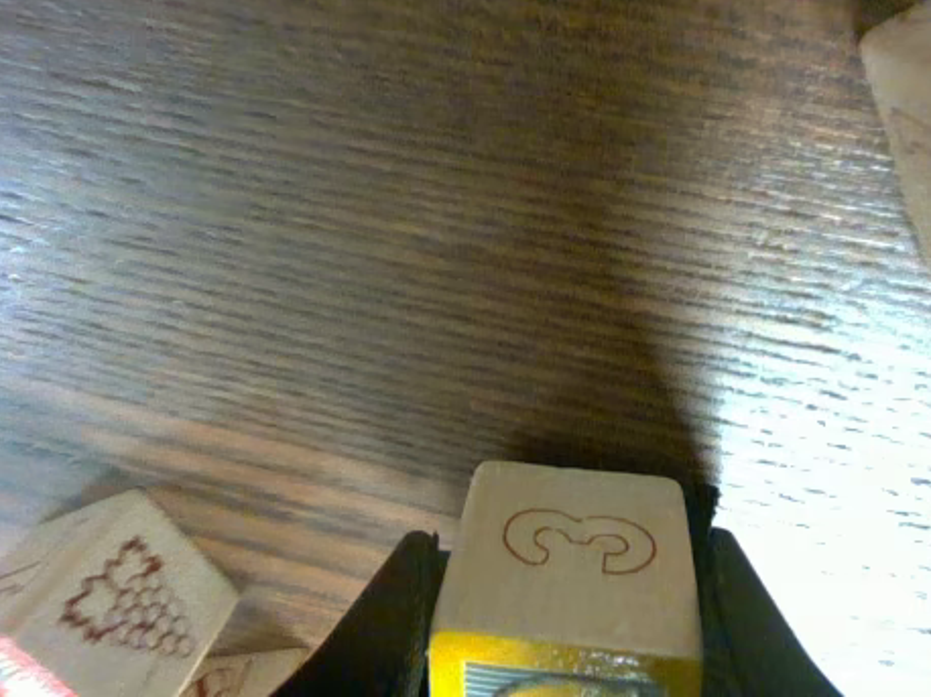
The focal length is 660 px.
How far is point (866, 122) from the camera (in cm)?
7.3
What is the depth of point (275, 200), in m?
0.09
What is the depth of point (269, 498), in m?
0.11
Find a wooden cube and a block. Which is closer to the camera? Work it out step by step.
Wooden cube: at (104, 596), depth ≈ 10.3 cm
Block: at (566, 616), depth ≈ 7.1 cm
Depths: 7.1 < 10.3
Closer to the camera: block
